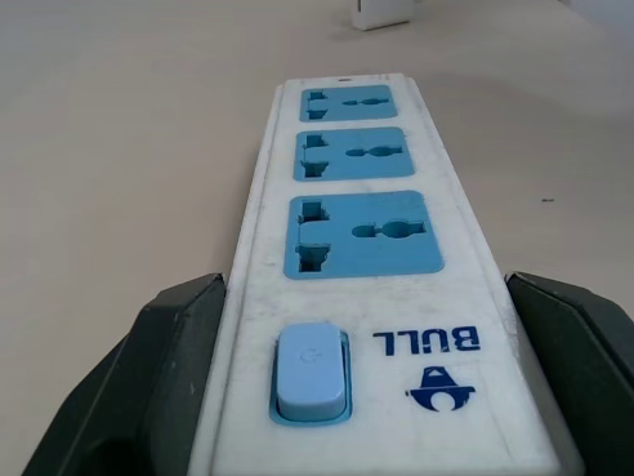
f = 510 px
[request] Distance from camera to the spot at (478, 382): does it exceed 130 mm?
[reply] no
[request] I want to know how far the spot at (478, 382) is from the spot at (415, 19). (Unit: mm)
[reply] 373 mm
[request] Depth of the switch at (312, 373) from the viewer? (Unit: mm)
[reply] 78 mm
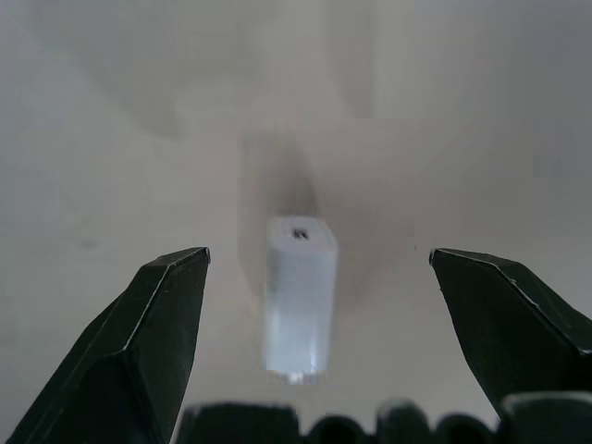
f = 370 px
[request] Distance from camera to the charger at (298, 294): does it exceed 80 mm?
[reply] yes
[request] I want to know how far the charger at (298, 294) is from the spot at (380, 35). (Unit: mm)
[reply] 104 mm
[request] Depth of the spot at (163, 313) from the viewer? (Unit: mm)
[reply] 70 mm
